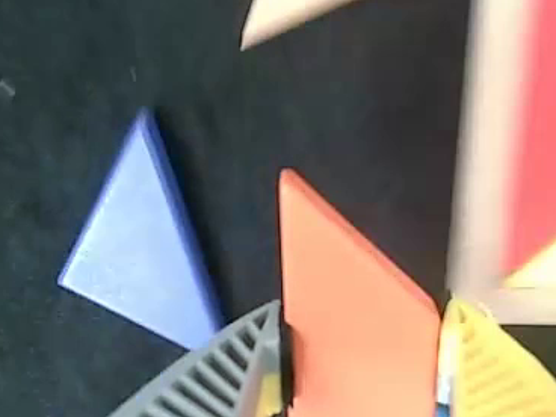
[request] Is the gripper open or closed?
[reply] Partly open, around the orange piece.
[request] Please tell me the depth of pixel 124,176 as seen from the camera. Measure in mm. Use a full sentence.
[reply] From the viewpoint of this photo, pixel 124,176 is 166 millimeters away.
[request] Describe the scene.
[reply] A gripper with one grey finger and one yellow finger is around a flat orange piece above a dark surface. A blue triangular block lies to the left. On the right is part of a light wooden frame with red and yellow inside, and the tip of a pale piece shows at the top.
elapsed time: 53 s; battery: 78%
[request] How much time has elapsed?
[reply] 53 seconds have elapsed.
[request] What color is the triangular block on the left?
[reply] Blue.
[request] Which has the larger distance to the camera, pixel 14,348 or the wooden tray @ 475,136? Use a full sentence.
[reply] In this photo, of pixel 14,348 and the wooden tray @ 475,136, the more distant one is pixel 14,348.
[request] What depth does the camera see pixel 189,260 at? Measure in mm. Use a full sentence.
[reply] Along the camera's viewing axis, pixel 189,260 is 172 millimeters out.
